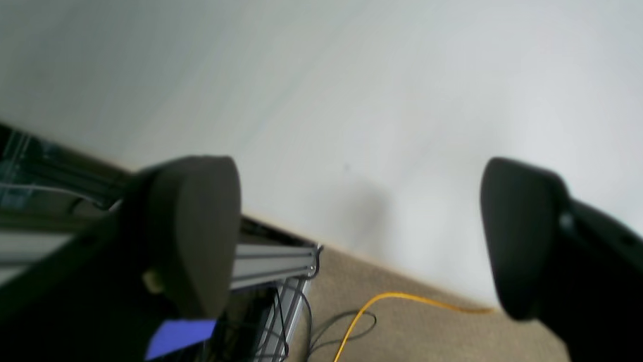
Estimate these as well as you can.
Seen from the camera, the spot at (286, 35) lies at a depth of 7.7 in.
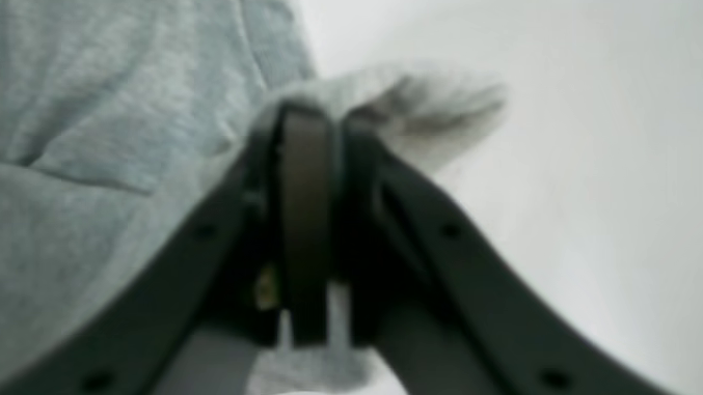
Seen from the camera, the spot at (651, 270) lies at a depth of 7.8 in.
